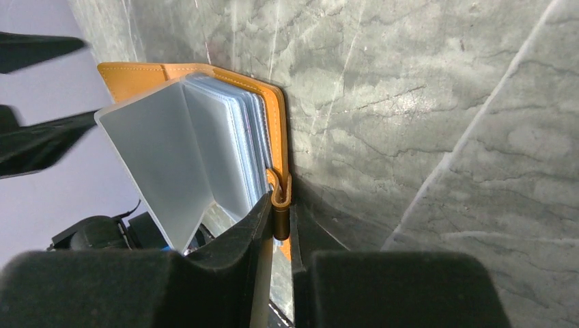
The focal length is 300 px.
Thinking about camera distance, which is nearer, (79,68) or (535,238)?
(535,238)

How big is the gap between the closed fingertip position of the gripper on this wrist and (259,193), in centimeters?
1.4

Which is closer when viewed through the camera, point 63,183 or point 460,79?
point 460,79

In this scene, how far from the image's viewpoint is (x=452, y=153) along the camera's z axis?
77mm

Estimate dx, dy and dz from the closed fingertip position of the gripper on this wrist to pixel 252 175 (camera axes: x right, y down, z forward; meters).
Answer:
(-0.016, -0.012, -0.001)

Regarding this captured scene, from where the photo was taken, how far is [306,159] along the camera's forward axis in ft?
0.428

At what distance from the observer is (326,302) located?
0.030 m

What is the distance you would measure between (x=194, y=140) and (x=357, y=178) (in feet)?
0.363

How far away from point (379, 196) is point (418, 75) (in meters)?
0.045

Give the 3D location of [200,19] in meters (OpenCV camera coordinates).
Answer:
(-0.049, -0.075, 0.154)

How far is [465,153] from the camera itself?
0.244ft

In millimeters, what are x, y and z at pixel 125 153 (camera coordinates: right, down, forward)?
(-86, -5, 150)

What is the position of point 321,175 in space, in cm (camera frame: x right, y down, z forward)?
(1.1, 0.5, 12.7)

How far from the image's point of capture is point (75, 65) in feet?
1.801

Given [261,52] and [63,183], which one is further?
[63,183]

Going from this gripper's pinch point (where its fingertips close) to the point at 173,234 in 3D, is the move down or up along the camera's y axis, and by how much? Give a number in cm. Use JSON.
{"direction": "down", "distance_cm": 2.6}

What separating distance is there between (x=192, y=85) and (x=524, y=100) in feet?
0.458

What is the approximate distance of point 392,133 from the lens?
89 mm

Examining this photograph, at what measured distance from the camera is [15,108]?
0.515 m

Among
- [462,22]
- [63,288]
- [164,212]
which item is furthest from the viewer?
[164,212]

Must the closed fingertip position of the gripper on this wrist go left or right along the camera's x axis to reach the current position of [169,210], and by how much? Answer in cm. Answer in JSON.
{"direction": "left", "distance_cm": 7.0}

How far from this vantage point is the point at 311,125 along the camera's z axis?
0.118 metres

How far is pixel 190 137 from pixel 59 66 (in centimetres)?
53.7

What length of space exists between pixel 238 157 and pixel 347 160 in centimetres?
6.0

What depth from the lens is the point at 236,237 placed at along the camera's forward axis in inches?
3.46

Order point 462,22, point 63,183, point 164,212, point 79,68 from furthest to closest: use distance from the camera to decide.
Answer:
1. point 63,183
2. point 79,68
3. point 164,212
4. point 462,22

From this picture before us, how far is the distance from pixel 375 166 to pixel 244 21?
0.081 meters
